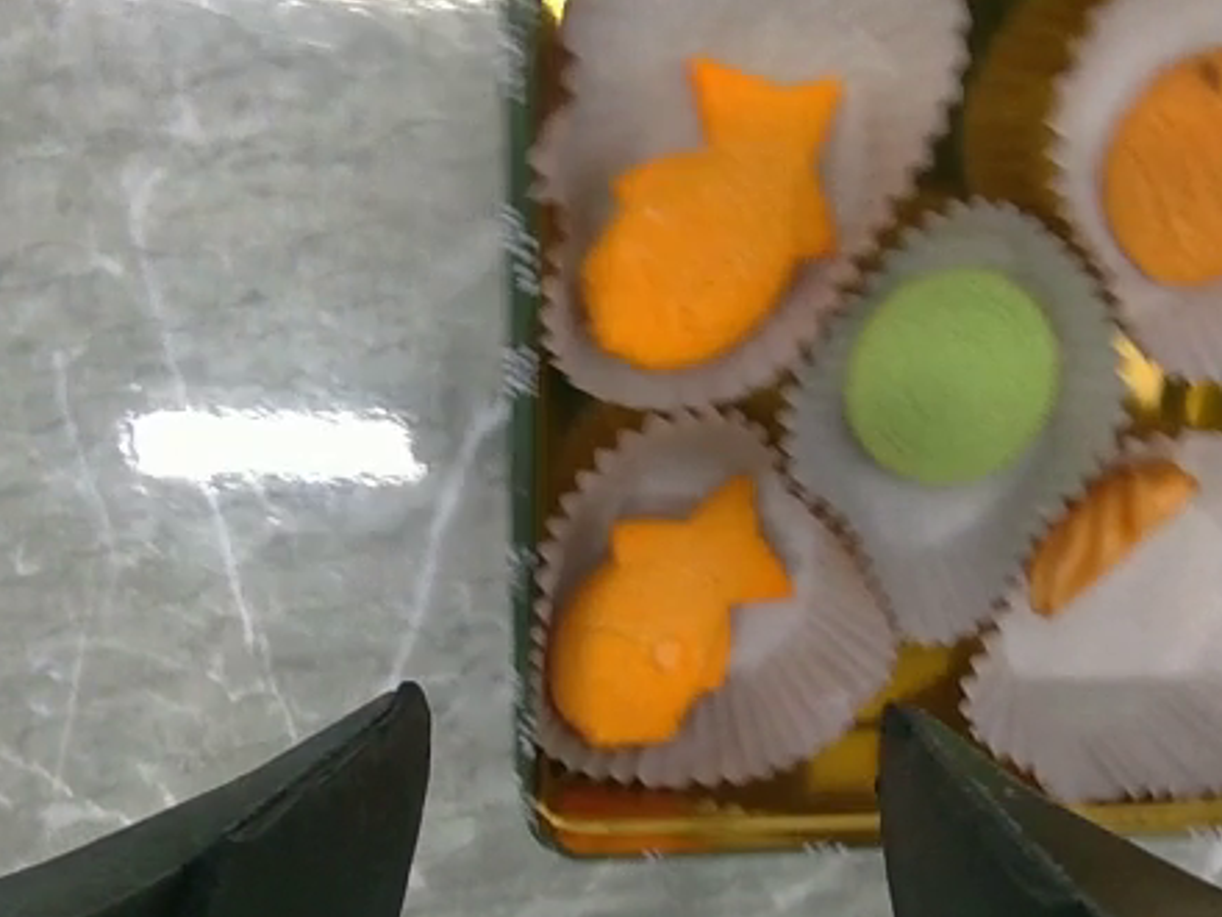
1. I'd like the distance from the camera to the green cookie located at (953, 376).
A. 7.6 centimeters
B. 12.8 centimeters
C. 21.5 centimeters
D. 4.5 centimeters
C. 21.5 centimeters
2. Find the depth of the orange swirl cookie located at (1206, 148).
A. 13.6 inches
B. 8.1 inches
B. 8.1 inches
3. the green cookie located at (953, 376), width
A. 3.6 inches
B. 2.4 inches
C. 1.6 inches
C. 1.6 inches
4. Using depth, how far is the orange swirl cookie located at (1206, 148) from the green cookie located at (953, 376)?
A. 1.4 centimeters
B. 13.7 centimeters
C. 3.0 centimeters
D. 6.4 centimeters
D. 6.4 centimeters
